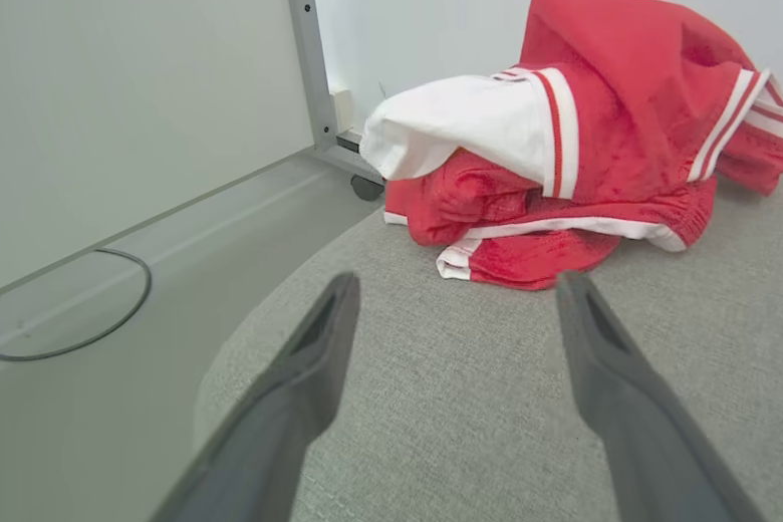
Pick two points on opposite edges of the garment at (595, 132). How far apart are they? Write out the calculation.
Physical span: about 20.7 cm
Edge pixels: (443, 249), (726, 33)
Apparent span = sqrt((726 - 443)^2 + (249 - 33)^2) = 356 px
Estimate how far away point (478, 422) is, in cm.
20.8
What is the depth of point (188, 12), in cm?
68.1
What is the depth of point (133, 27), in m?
0.631
